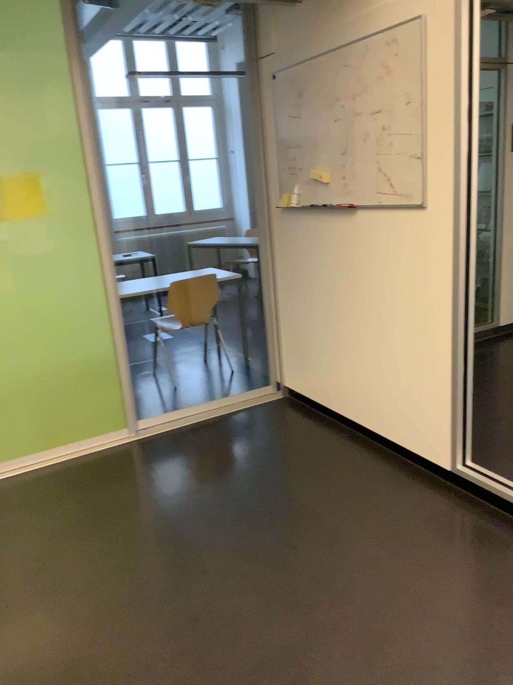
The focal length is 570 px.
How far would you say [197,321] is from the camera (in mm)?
4387

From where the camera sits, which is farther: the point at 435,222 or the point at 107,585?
the point at 435,222

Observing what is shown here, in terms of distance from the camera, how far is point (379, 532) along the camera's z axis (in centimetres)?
238

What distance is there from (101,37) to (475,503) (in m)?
3.02

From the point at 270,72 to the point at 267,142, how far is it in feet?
1.29

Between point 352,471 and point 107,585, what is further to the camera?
point 352,471

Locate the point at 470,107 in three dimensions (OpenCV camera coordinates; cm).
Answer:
(85, -90, 226)

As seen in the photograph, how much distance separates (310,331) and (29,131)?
1923 millimetres

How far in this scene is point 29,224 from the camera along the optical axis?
304 centimetres

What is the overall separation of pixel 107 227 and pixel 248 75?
132cm

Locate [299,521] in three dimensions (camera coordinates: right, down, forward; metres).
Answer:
(0.19, 0.82, 2.51)

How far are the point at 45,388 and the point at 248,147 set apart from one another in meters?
1.95

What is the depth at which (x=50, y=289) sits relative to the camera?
3.15 m

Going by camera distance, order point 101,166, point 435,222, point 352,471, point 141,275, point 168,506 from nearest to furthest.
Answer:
point 435,222 → point 168,506 → point 352,471 → point 101,166 → point 141,275

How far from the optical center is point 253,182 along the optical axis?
3.75m

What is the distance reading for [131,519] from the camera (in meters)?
2.63

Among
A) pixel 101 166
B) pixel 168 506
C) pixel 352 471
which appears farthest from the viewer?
pixel 101 166

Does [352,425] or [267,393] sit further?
[267,393]

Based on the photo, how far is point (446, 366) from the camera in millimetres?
2561

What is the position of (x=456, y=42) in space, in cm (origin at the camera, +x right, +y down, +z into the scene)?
(78, -113, 221)

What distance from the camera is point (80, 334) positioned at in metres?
3.28

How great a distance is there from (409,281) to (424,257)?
160 millimetres

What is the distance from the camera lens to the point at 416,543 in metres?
2.29
